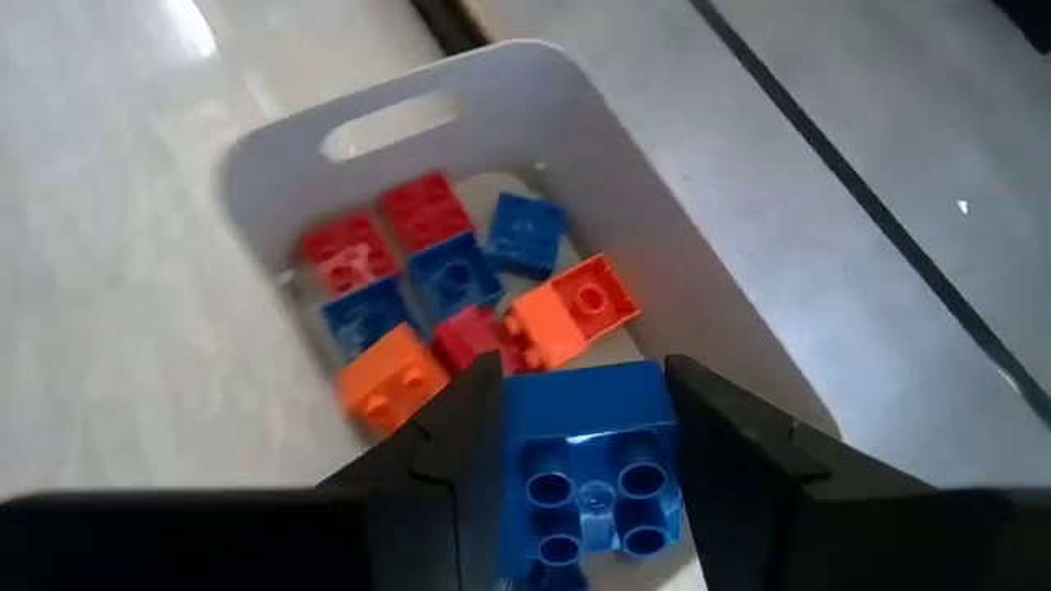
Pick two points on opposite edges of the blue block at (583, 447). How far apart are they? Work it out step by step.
Actual span ≈ 3.4 cm
Endpoints: (577, 369), (592, 552)
Span in pixels = sqrt((592 - 577)^2 + (552 - 369)^2) = 184 px
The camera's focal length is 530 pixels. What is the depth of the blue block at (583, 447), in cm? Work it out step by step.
Depth = focal length * actual span / span in pixels = 530 * 3.4 / 184 = 9.8 cm
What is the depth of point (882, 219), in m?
1.436
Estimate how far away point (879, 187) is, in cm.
146.8
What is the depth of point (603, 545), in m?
0.098
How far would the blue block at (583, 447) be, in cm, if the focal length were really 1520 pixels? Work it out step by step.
Depth = focal length * actual span / span in pixels = 1520 * 3.4 / 184 = 28.1 cm
